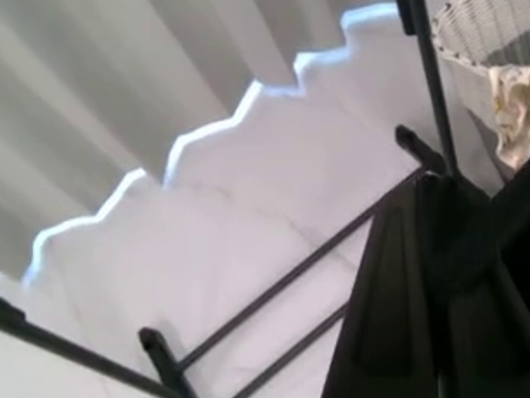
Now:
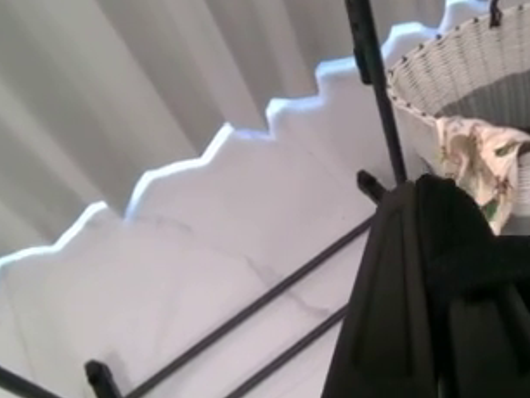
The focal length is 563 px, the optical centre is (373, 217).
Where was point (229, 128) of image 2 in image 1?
[258, 86]
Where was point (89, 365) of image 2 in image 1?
[142, 333]
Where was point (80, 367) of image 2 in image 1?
[134, 335]
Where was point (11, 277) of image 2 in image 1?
[58, 249]
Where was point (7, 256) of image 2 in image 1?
[52, 229]
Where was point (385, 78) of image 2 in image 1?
[429, 28]
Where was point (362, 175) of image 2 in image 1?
[401, 130]
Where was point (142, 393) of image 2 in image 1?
[196, 358]
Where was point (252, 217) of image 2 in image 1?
[290, 178]
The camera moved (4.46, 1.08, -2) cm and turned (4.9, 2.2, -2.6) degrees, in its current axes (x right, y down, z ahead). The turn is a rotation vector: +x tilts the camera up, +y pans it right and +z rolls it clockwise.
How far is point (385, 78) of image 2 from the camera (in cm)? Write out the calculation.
Same point in image 1: (429, 28)
Lens distortion: small
With the camera's turn undone = (429, 28) rotated by (-4.9, -2.2, 2.6) degrees = (413, 83)
Disparity in x = 413 - 385 = 28 px
Pixels from centre = 413 - 373 = 40 px
Depth = (focal length × move right - pixels from centre × move ahead) / disparity = (563 × 4.46 - 40 × (-2)) / 28 = (2510.98 - (-80)) / 28 = 2590.98 / 28 = 92.5 cm
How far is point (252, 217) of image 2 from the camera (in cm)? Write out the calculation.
Same point in image 1: (290, 178)
Lens distortion: small
With the camera's turn undone = (290, 178) rotated by (-4.9, -2.2, 2.6) degrees = (269, 222)
Disparity in x = 269 - 252 = 17 px
Pixels from centre = 269 - 373 = -104 px
Depth = (focal length × move right - pixels from centre × move ahead) / disparity = (563 × 4.46 - (-104) × (-2)) / 17 = (2510.98 - 208) / 17 = 2302.98 / 17 = 135.5 cm
